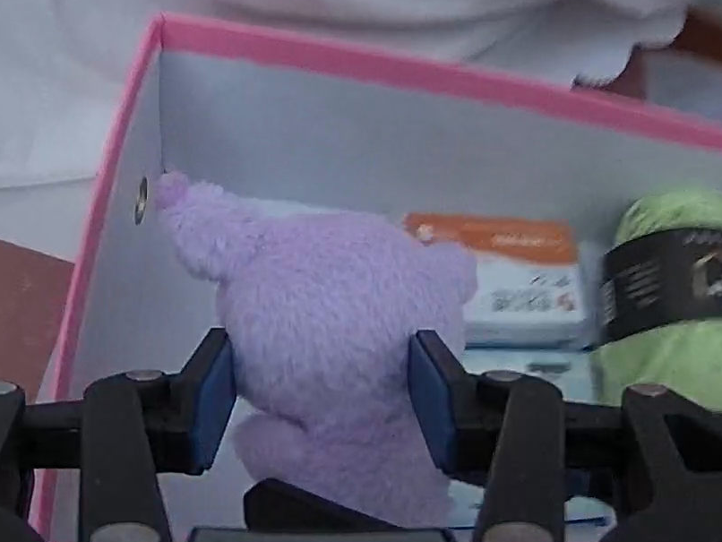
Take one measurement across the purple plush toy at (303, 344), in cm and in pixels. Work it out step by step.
Real span ≈ 6.4 cm
Edges: (276, 477), (331, 213)
Apparent span = √((331 − 276)² + (477 − 213)²) = 270 px
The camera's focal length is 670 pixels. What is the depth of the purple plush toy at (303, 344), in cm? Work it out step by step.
Depth = focal length × real span / apparent span = 670 × 6.4 / 270 = 15.9 cm
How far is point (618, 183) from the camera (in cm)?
26.5
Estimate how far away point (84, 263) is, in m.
0.16
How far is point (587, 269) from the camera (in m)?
0.29
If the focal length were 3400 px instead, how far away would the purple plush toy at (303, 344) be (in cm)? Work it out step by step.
Depth = focal length × real span / apparent span = 3400 × 6.4 / 270 = 80.6 cm
